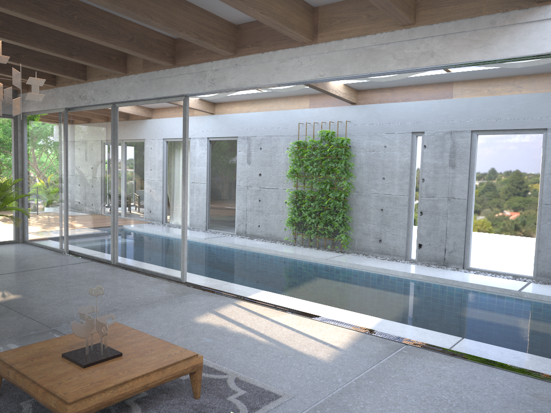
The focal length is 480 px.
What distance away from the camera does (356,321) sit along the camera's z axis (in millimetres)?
5488

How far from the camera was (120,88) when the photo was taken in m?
7.64

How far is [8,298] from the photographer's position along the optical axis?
19.7ft

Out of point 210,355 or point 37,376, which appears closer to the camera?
point 37,376

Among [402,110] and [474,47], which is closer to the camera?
[474,47]

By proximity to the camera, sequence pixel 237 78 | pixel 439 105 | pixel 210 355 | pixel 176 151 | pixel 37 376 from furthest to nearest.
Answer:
pixel 439 105, pixel 176 151, pixel 237 78, pixel 210 355, pixel 37 376

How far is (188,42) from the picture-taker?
655 centimetres

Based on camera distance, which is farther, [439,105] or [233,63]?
[439,105]

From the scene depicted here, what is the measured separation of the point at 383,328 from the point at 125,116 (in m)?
5.29

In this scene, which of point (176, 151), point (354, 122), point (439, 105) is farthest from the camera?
point (354, 122)

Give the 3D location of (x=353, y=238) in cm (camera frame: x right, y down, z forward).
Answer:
(163, 67, 995)

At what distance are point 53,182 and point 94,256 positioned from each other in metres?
1.84

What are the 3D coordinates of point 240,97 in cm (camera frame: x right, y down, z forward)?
(-83, -262, 1143)

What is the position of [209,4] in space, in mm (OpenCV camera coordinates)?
(-747, -2289, 5406)

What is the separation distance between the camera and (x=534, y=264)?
788 centimetres

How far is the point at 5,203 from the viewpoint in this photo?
883 cm

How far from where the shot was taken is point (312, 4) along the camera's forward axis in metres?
5.16

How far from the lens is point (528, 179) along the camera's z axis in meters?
7.92

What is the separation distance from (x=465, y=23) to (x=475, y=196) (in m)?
4.81

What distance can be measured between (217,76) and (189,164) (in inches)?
277

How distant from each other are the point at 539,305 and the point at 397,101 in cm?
455

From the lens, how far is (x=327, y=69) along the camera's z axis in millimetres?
5200

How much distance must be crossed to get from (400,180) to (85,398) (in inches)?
296
